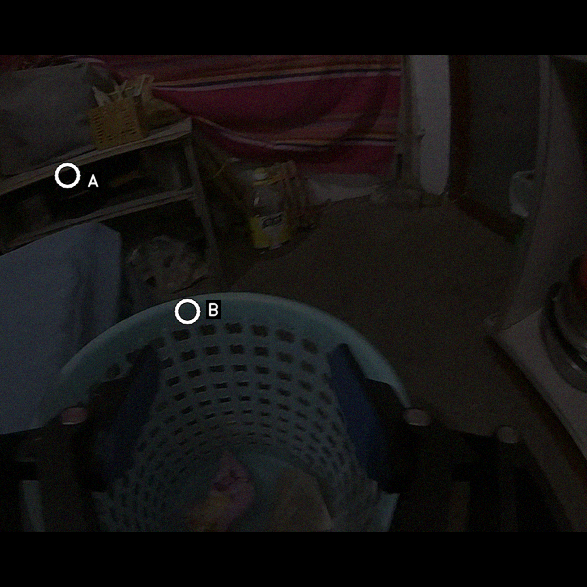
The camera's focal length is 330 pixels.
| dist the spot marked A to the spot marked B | 97.8 centimetres |
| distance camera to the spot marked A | 87.6 centimetres |
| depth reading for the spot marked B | 27.3 centimetres |
